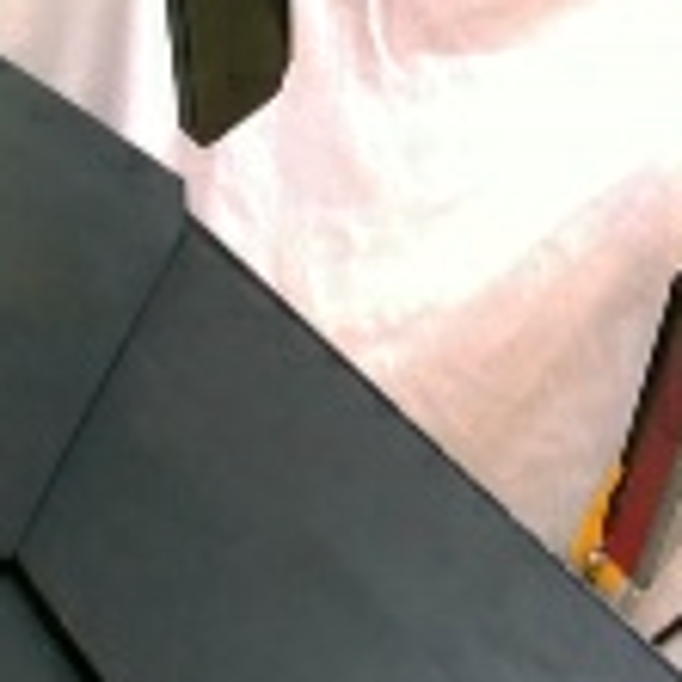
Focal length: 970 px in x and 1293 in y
**Question:** Depth reading at pixel <359, 605>? I need it in inches.
**Answer:** Around 18.2 inches

**Question:** Estimate the camera's range to pixel <144, 113>. I need it in inches.
**Answer:** Around 33.7 inches

**Question:** Which is more close to camera, pixel <89, 574> or pixel <291, 316>?
**Answer:** Pixel <89, 574>

**Question:** Pixel <654, 629>: less than 30 inches from camera? (yes/no)
**Answer:** Yes

**Question:** From this vantage point, how far off is pixel <347, 427>? I need it in inches.
**Answer:** Around 20.9 inches

**Question:** Camera distance of pixel <420, 205>? I need it in inches.
**Answer:** Around 27.0 inches

**Question:** Work out how far pixel <420, 205> is from pixel <144, 113>. I need it in inches.
**Answer:** Around 11.5 inches

**Question:** Say how far pixel <291, 316> is from pixel <89, 574>. I need it in inches.
**Answer:** Around 6.9 inches

